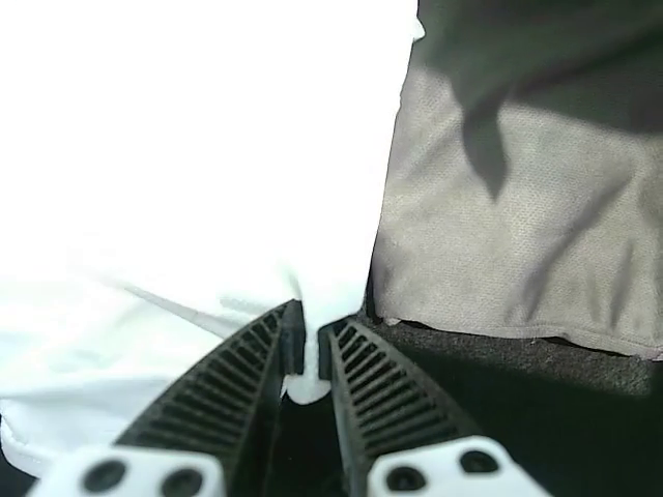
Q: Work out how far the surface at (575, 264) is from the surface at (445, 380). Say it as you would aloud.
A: eight centimetres
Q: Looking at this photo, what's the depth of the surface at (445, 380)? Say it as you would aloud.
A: twenty-four centimetres
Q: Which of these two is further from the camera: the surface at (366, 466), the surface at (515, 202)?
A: the surface at (515, 202)
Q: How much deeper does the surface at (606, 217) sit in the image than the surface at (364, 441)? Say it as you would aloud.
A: thirteen centimetres
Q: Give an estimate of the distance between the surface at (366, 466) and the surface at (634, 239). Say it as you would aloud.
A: twenty centimetres
